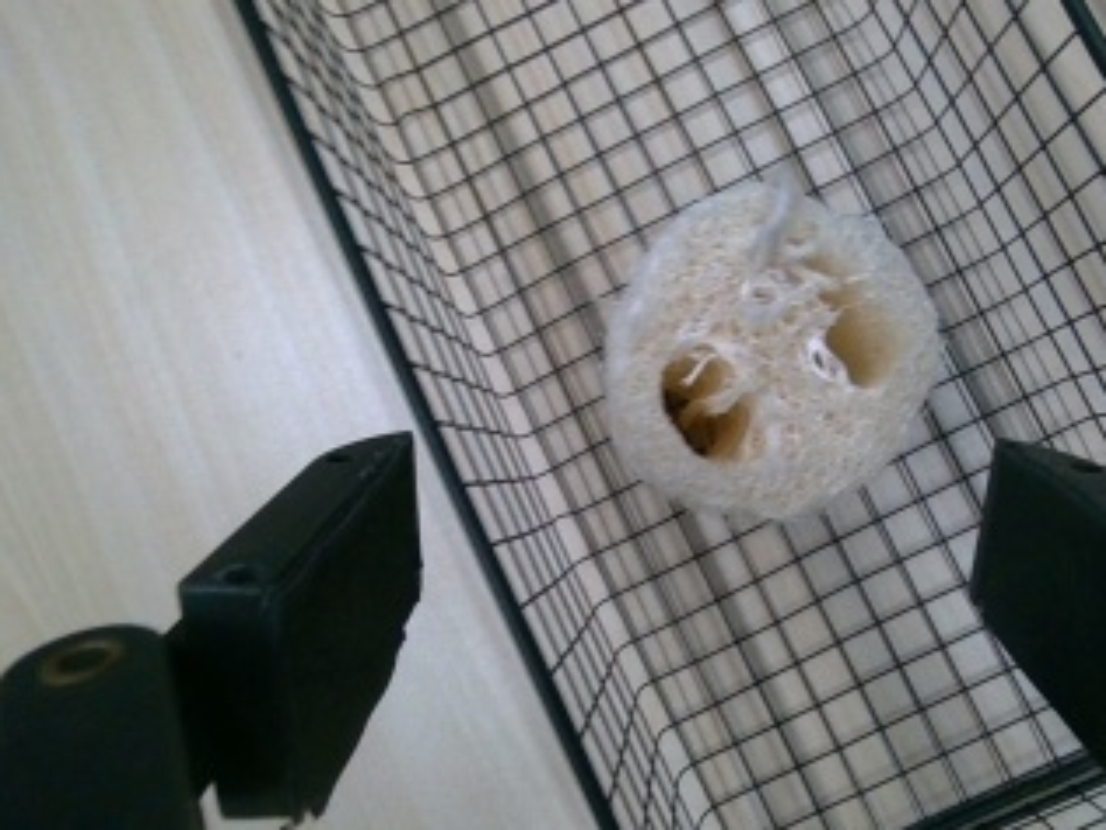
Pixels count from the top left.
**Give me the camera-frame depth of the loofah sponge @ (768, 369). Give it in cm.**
14.1 cm

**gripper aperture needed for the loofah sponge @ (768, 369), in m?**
0.059 m

